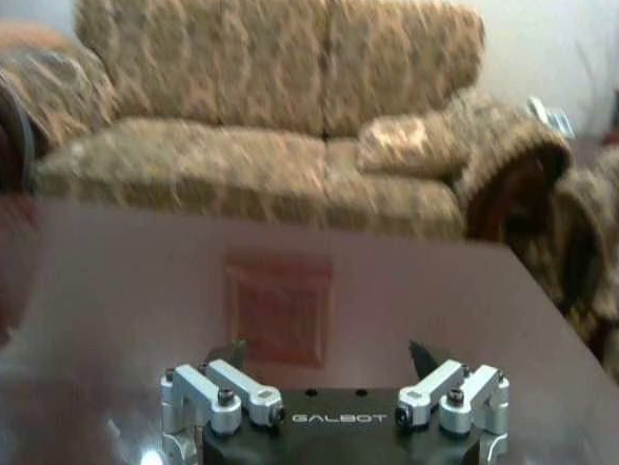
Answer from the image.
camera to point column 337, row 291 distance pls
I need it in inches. approximately 27.7 in
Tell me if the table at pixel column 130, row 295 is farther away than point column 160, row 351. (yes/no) yes
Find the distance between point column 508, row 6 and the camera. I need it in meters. approximately 1.843 m
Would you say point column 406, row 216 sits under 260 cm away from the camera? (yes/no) yes
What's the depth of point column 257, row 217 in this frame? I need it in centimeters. approximately 121.2 cm
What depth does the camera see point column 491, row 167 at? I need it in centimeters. approximately 117.4 cm
